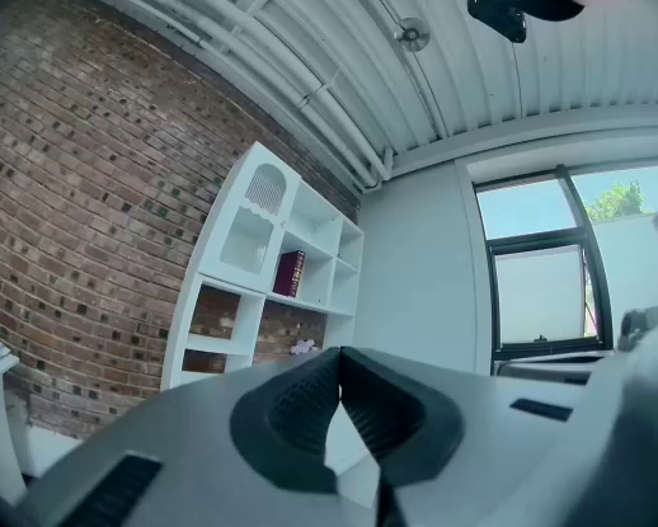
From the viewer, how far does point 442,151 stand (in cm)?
142.3

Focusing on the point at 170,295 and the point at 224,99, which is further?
the point at 224,99

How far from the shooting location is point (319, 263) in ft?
3.989

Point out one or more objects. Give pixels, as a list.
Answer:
- brick wall [70, 219]

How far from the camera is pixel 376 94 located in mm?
1220

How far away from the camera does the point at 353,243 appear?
1464mm

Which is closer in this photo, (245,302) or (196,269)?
(196,269)

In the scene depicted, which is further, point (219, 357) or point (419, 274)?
point (419, 274)

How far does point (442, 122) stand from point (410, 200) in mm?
775

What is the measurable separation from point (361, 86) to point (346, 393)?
1855mm

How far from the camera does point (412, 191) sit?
1651 mm

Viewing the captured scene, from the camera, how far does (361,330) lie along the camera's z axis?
154.7 centimetres

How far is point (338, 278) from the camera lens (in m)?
1.439

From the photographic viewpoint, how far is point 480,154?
1269mm

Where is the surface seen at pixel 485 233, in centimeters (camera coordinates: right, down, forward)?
(135.8, -25.0, 136.4)

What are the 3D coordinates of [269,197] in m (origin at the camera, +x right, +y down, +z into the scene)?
(-0.280, -0.309, 0.853)

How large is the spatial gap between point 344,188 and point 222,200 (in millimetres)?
1397

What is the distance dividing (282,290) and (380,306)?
0.846 metres
